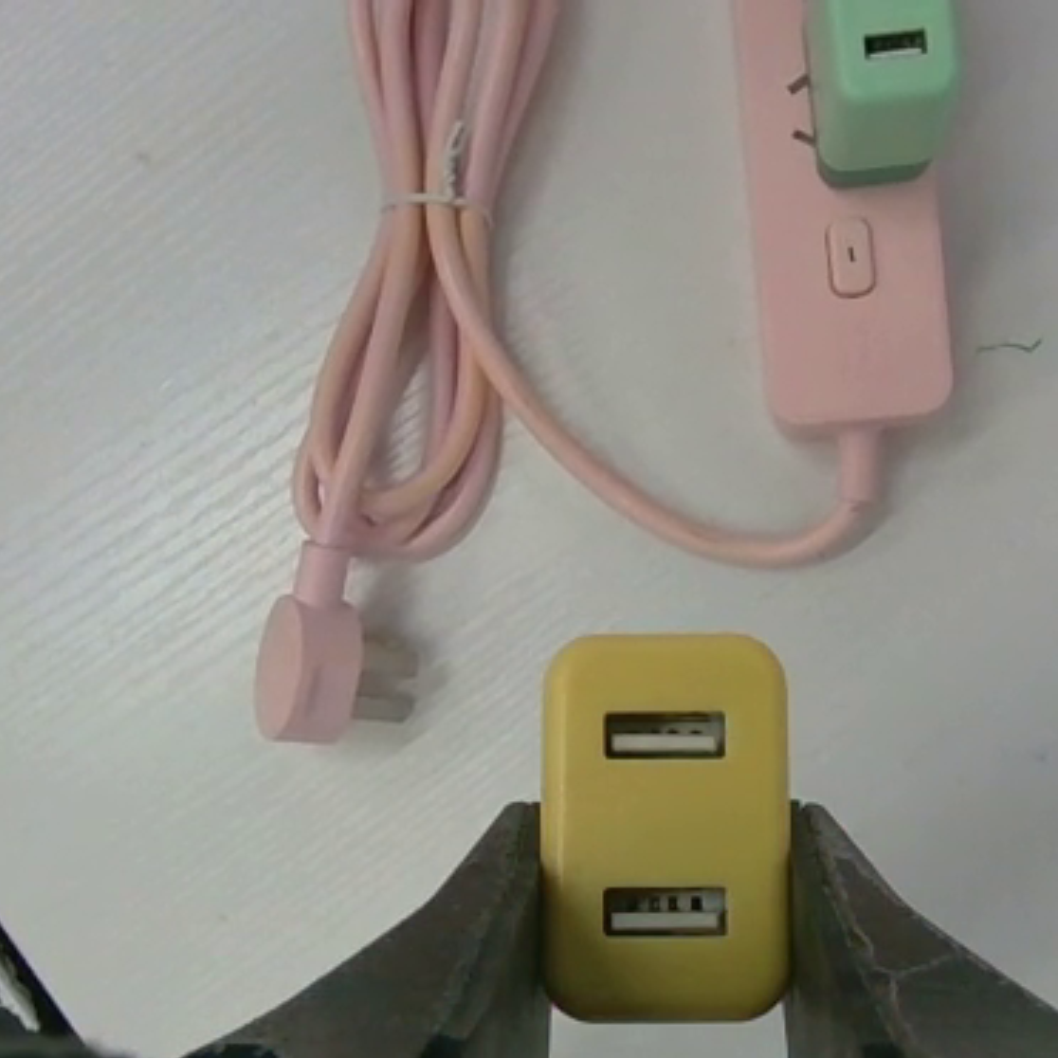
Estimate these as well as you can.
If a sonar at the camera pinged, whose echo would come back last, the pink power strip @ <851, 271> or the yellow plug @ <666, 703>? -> the pink power strip
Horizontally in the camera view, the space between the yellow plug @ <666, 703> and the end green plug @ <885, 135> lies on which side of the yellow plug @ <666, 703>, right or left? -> right
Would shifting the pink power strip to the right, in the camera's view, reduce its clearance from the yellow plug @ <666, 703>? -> no
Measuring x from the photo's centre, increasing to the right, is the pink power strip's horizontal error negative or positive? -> positive
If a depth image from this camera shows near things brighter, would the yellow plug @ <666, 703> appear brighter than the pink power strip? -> yes
